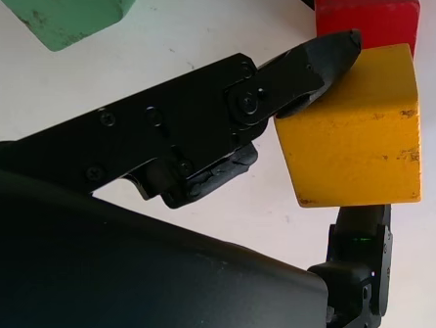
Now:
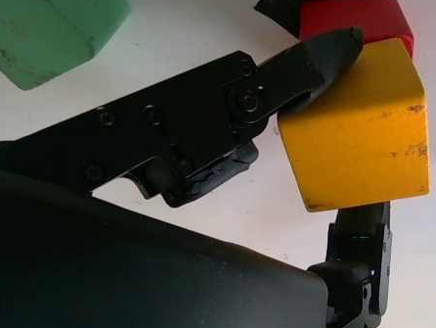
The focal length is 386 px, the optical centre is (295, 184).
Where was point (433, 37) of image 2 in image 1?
[435, 6]
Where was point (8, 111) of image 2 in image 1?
[24, 75]
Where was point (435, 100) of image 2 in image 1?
[434, 67]
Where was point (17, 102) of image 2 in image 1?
[33, 66]
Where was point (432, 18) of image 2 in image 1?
out of view
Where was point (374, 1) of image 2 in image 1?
out of view
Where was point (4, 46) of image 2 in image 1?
[37, 7]
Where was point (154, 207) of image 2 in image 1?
hidden
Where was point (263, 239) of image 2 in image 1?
[267, 203]
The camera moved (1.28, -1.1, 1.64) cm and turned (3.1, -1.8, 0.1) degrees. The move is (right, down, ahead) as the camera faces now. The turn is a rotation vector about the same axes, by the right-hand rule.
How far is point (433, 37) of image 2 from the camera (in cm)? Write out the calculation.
In image 1: (435, 6)
Lens distortion: small
Corrected for the turn = (435, 6) rotated by (-3.1, 1.8, -0.1) degrees = (445, 29)
Disparity in x = 445 - 433 = 12 px
Pixels from centre = 445 - 295 = 150 px
Depth = (focal length × move right - pixels from centre × move ahead) / disparity = (386 × 1.28 - 150 × 1.64) / 12 = (494.08 - 246) / 12 = 248.08 / 12 = 20.7 cm
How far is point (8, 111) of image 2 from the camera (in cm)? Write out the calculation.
In image 1: (24, 75)
Lens distortion: too large to triangulate
Estimated depth ≈ 24.1 cm
